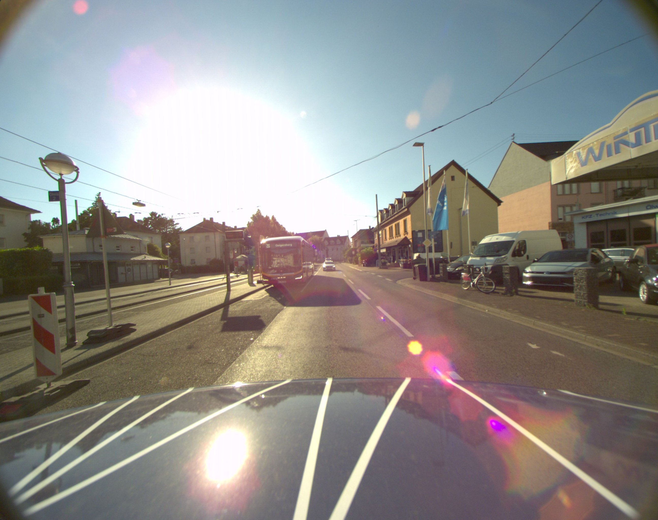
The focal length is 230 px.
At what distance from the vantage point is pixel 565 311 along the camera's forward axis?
20.0 feet

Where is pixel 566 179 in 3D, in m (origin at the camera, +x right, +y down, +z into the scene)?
(7.18, -2.50, 7.01)

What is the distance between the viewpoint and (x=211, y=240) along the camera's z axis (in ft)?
193

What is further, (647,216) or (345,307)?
(647,216)

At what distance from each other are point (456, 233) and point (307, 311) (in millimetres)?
27331

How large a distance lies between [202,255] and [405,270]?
172ft

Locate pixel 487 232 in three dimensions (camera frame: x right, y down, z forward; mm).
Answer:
(19765, -3757, 29061)

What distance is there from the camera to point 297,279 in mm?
14032

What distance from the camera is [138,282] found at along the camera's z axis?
27.3 meters

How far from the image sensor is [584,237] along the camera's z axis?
16.5 m

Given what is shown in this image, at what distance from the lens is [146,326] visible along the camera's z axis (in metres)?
6.34

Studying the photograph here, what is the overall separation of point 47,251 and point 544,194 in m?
53.5

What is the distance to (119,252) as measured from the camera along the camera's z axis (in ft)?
90.9

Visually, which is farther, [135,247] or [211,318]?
[135,247]

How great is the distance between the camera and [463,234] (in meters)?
29.0

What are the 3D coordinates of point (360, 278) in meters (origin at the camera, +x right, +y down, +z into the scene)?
(2.48, 1.33, 19.30)

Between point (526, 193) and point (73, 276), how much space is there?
180ft

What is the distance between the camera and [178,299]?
1211 cm

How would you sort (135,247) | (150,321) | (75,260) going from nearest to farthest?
(150,321) → (75,260) → (135,247)

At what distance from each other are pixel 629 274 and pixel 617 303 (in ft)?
3.21

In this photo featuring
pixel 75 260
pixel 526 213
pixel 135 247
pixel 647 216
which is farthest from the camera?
pixel 526 213

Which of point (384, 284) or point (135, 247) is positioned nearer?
point (384, 284)

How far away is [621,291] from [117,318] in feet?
56.3
